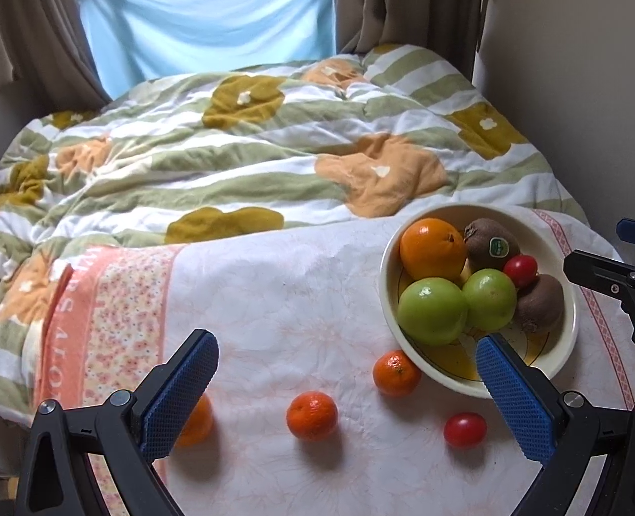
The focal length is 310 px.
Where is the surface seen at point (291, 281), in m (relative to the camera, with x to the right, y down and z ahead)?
(-0.025, 0.022, 0.293)

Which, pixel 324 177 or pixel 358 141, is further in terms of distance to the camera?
pixel 358 141

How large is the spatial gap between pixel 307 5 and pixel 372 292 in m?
1.317

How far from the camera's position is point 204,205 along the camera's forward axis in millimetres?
623

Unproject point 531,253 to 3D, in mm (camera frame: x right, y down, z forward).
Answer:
(225, -3, 269)

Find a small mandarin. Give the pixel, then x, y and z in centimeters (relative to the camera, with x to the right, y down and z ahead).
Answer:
[312, 415], at (-0.5, 10.9, 19.4)

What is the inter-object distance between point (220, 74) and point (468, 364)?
3.413 feet

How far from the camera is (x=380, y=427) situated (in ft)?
0.694

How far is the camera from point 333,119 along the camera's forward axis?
0.695 meters

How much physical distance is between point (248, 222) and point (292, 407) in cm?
42.0

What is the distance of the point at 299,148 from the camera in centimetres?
69.5

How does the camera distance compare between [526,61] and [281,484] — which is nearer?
[281,484]

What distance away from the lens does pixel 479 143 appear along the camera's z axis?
66.9 cm

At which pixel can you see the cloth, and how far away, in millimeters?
(275,300), 283 millimeters

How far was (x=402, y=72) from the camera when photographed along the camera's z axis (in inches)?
33.49

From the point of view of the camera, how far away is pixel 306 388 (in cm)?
23.5

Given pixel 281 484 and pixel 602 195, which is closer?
pixel 281 484

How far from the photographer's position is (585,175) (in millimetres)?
631

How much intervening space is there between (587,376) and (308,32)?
1.458 meters
